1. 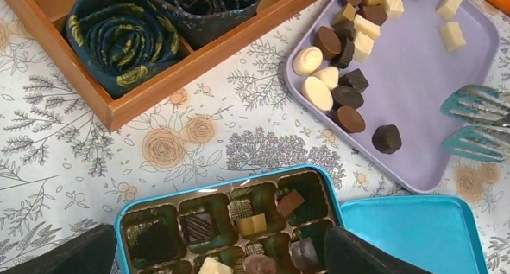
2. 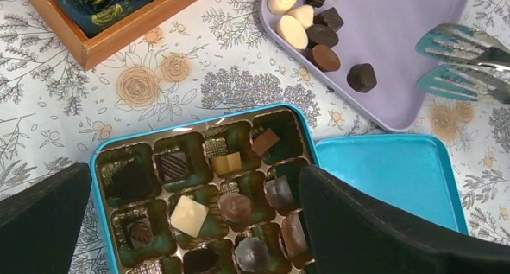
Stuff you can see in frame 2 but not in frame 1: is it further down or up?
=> down
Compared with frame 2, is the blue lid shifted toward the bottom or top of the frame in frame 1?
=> bottom
